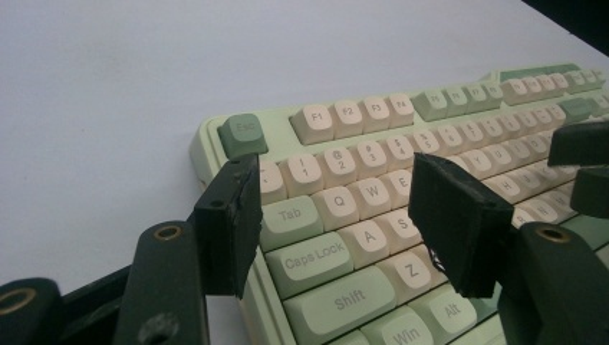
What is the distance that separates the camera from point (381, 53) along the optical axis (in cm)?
29.3

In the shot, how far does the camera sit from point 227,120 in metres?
0.141

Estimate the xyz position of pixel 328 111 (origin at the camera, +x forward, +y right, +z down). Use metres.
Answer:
(0.161, 0.012, -0.031)

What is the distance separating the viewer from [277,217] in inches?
4.85

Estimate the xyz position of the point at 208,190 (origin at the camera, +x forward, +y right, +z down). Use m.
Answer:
(0.078, -0.024, 0.004)

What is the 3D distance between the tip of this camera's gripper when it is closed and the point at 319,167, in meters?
0.030

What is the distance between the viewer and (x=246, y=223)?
80 millimetres

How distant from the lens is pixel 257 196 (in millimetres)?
94

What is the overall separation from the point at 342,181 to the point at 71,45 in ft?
0.674

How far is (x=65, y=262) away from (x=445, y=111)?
0.212 metres

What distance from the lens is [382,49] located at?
299mm

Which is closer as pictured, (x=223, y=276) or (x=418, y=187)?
(x=223, y=276)

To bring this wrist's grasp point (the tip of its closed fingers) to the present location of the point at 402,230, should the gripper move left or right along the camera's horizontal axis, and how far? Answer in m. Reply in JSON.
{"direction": "right", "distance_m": 0.032}

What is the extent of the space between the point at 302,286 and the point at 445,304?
5.7 cm

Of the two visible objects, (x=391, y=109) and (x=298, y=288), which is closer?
(x=298, y=288)

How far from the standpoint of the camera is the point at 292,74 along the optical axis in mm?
243

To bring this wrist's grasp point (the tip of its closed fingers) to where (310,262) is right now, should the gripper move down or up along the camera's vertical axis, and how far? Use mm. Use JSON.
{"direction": "down", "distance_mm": 31}

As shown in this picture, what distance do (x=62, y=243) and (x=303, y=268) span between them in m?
0.104

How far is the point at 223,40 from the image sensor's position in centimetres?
24.9

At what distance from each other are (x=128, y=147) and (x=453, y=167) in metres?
0.160

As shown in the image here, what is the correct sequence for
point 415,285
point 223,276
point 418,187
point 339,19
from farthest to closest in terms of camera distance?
point 339,19, point 415,285, point 418,187, point 223,276

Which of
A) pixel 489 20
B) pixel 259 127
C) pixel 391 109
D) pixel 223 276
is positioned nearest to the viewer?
pixel 223 276

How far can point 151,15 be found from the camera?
0.820ft

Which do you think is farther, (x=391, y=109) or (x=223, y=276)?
(x=391, y=109)

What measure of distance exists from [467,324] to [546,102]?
20.9 centimetres

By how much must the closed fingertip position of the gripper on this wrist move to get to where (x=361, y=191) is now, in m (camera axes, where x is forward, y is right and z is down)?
(0.030, 0.016, 0.007)

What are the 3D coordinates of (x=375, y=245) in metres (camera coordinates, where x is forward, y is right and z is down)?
(0.127, 0.029, 0.029)
